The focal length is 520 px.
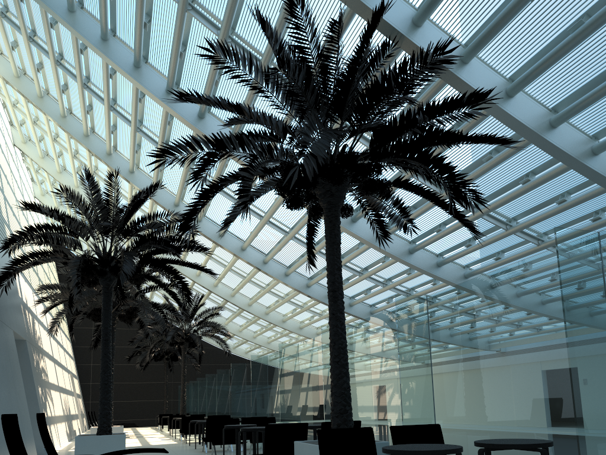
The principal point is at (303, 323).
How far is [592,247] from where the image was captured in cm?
467

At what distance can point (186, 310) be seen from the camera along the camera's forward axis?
13742mm

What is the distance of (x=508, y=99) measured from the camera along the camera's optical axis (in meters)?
8.49

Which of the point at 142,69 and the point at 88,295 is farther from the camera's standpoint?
the point at 88,295

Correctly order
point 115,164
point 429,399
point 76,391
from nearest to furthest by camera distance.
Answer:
point 429,399, point 115,164, point 76,391

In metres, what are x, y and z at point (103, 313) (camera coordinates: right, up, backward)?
(-4.59, 0.23, -11.85)

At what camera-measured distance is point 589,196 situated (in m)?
10.1

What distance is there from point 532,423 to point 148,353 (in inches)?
884

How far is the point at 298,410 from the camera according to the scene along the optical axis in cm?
1240

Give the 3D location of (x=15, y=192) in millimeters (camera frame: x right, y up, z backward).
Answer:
(-11087, 5064, -19909)

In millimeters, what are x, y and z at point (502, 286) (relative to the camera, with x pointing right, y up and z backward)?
(2287, 425, -5907)

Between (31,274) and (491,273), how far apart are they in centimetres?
1833

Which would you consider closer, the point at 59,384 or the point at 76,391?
the point at 59,384

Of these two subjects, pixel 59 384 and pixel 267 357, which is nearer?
pixel 267 357

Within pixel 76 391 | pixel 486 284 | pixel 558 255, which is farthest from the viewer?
pixel 76 391

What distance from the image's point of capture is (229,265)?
21.5 metres

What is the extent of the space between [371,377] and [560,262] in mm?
4776

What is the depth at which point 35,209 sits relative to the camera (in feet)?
34.2

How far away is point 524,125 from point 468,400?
5002mm

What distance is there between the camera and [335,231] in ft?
25.1

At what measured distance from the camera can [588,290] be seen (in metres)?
4.58

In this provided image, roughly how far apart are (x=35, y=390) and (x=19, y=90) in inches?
414

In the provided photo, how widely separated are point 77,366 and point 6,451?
2641 centimetres
